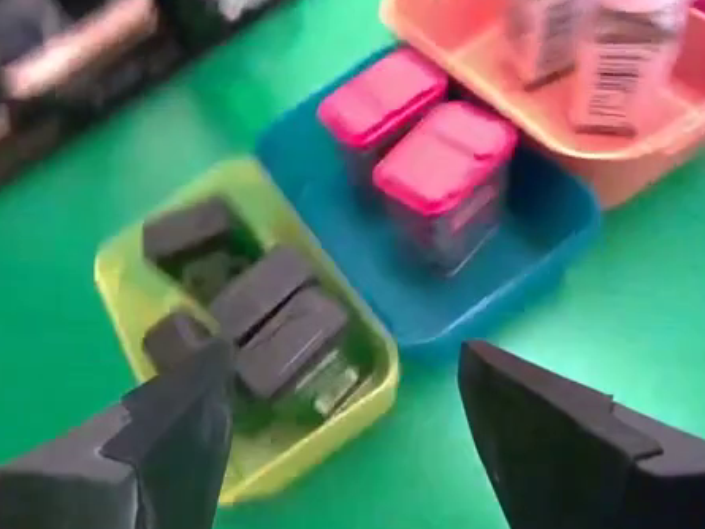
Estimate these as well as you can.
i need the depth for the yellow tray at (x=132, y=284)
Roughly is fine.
Roughly 345 mm
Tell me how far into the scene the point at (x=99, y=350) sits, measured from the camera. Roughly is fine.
Roughly 371 mm
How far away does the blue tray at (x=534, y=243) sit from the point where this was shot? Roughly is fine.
Roughly 341 mm
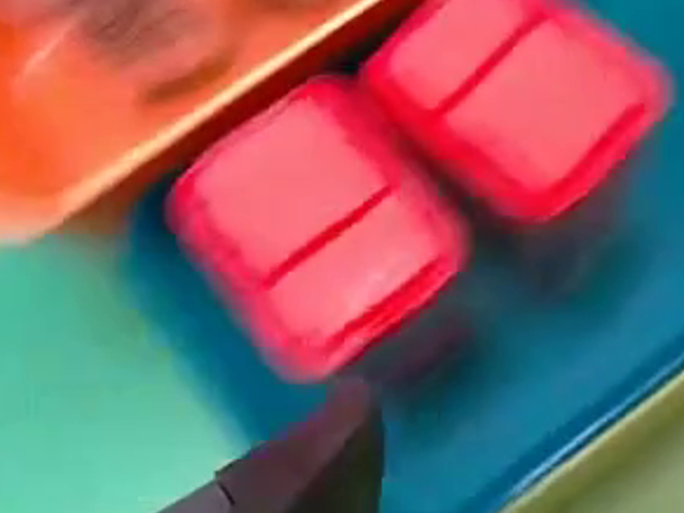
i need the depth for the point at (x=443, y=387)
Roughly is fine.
Roughly 257 mm
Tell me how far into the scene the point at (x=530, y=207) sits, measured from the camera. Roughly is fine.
Roughly 178 mm
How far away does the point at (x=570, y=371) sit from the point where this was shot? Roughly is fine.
Roughly 247 mm
